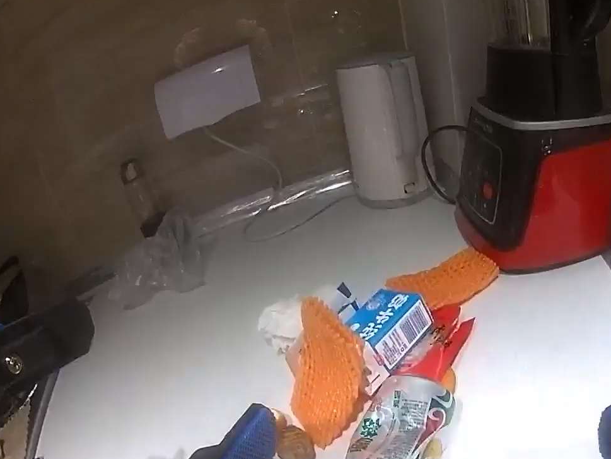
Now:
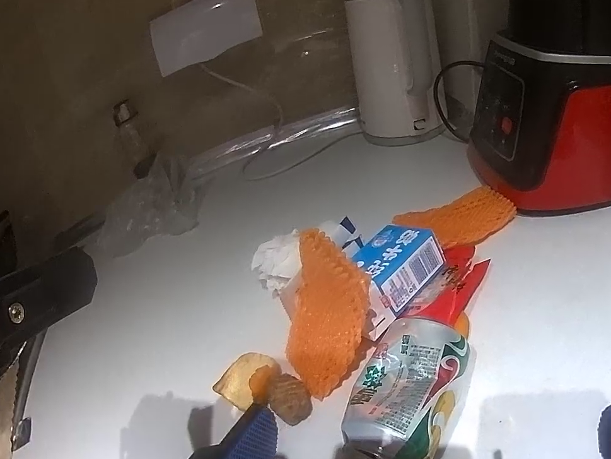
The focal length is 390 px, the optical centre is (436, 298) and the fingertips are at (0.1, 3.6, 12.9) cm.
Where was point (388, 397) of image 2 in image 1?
[382, 444]
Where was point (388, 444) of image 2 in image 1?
out of view
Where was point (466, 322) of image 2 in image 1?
[453, 376]
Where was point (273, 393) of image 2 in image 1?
[280, 442]
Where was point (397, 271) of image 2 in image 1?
[389, 332]
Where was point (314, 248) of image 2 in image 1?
[314, 314]
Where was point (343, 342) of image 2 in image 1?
[342, 397]
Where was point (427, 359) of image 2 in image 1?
[417, 411]
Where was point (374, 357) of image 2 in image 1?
[369, 410]
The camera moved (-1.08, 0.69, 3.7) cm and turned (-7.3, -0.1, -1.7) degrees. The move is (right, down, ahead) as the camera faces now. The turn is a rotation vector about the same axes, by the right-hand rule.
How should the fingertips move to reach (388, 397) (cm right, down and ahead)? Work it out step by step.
Match in image 1: (382, 444)
Lens distortion: small
Corrected for the turn = (382, 444) rotated by (7.3, 0.1, 1.7) degrees = (381, 388)
Shift in y = 388 − 397 = -9 px, too small to triangulate
Depth by eye ≈ 25.5 cm
Right of the camera ≈ -3.3 cm
Down from the camera ≈ 6.7 cm
From the fingertips = (right, down, depth) − fingertips = (-3.3, 6.7, 25.5) − (0.1, 3.6, 12.9) = (-3.4, 3.1, 12.6) cm
Between the fingers? no
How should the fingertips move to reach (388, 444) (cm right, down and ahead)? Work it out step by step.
Match in image 1: out of view, so can't triangulate
Depth by eye ≈ 22.5 cm
Right of the camera ≈ -2.9 cm
Down from the camera ≈ 8.9 cm
From the fingertips = (right, down, depth) − fingertips = (-2.9, 8.9, 22.5) − (0.1, 3.6, 12.9) = (-3.0, 5.3, 9.6) cm
Between the fingers? no
